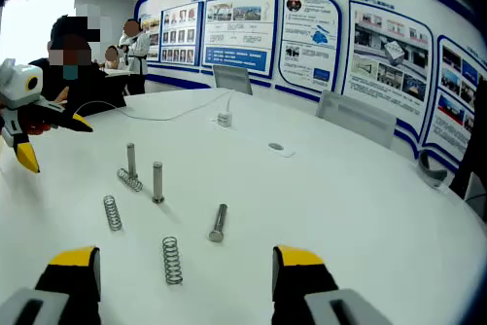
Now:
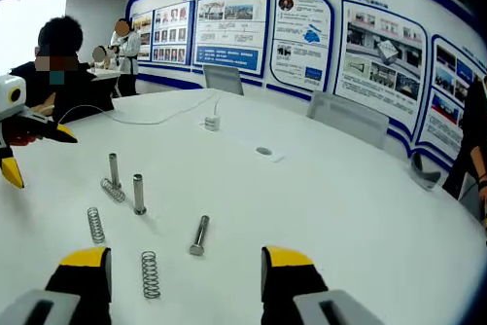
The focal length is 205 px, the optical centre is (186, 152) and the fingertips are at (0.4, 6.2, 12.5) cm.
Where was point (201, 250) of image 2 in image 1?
[221, 236]
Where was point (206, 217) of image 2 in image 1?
[224, 205]
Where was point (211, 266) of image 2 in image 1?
[229, 253]
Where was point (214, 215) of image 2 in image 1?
[230, 205]
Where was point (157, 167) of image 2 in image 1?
[173, 160]
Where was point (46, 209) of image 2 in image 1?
[59, 197]
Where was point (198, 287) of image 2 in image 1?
[218, 273]
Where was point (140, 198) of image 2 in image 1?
[159, 187]
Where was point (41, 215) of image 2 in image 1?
[54, 202]
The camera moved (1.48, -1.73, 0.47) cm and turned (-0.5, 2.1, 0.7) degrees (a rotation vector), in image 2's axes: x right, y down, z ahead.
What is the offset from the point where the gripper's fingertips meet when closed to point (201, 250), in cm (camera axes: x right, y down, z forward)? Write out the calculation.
Match in image 1: (221, 236)
Lens distortion: too large to triangulate
Depth ≈ 20.9 cm
Right of the camera ≈ 1.6 cm
Down from the camera ≈ 10.8 cm
From the fingertips = (right, down, depth) - fingertips = (1.6, 10.8, 20.9) - (0.4, 6.2, 12.5) = (1.2, 4.6, 8.4) cm
Is that point where the fingertips would close? no
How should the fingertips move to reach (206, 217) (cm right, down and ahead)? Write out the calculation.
Match in image 1: (224, 205)
Lens distortion: small
Corrected for the turn = (224, 205) rotated by (0.5, -2.1, -0.7) degrees = (217, 202)
Shift in y = 202 - 217 = -15 px
Pixels from centre = 202 - 152 = 50 px
Depth = (focal length · move down - pixels from centre · move ahead) / shift = (205 · (-1.73) - 50 · 0.47) / (-15) = (-354.65 - 23.5) / (-15) = -378.15 / (-15) = 25.2 cm
Right of the camera ≈ 2.5 cm
Down from the camera ≈ 8.2 cm
From the fingertips = (right, down, depth) - fingertips = (2.5, 8.2, 25.2) - (0.4, 6.2, 12.5) = (2.1, 2.0, 12.7) cm
Is that point where the fingertips would close? no
